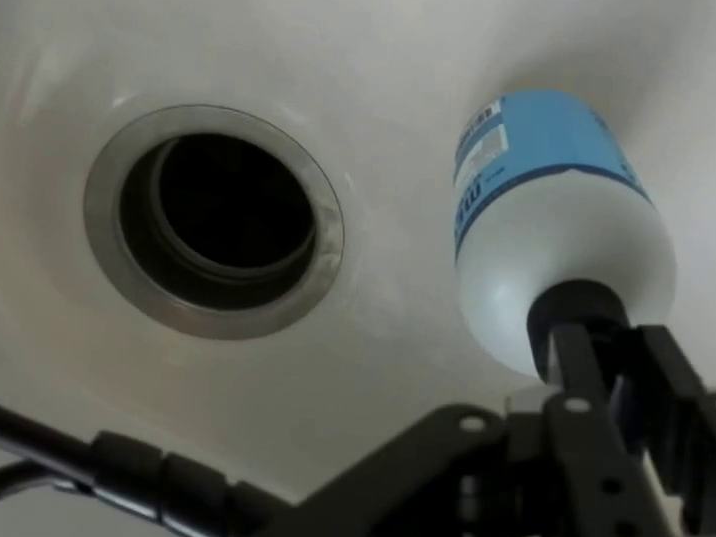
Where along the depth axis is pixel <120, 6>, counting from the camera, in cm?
~30.5 centimetres
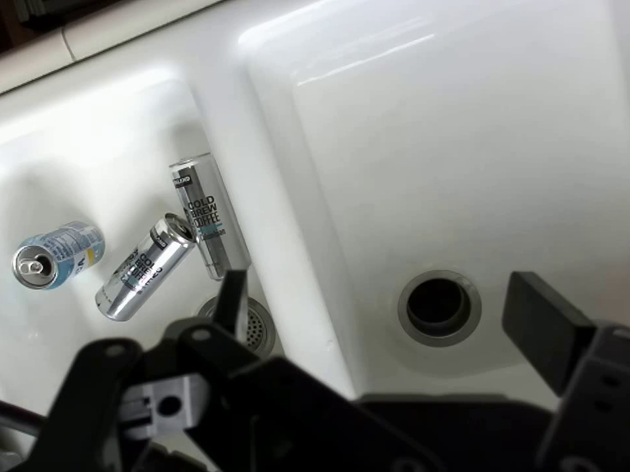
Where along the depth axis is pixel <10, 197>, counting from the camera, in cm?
~58.2 centimetres
